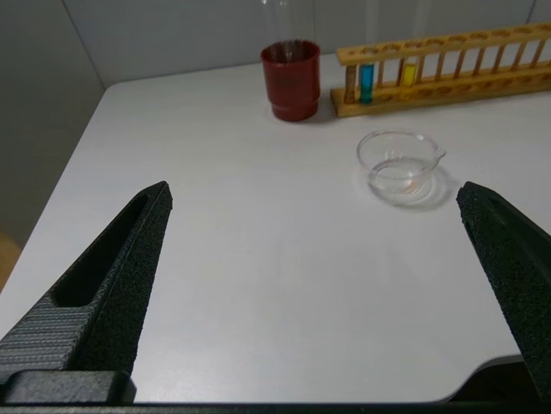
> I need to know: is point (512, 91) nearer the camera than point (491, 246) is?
no
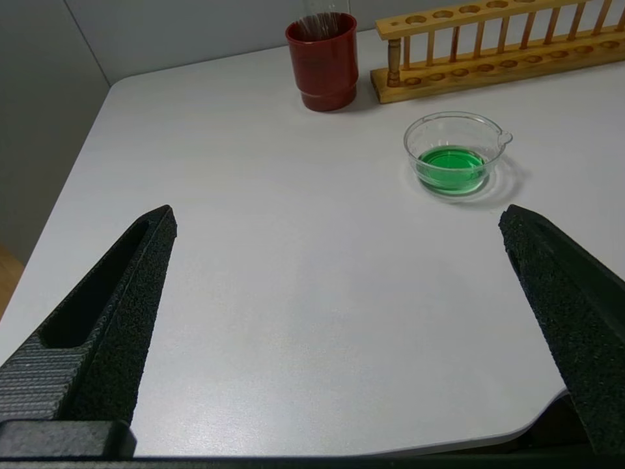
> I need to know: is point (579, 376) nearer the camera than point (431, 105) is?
yes
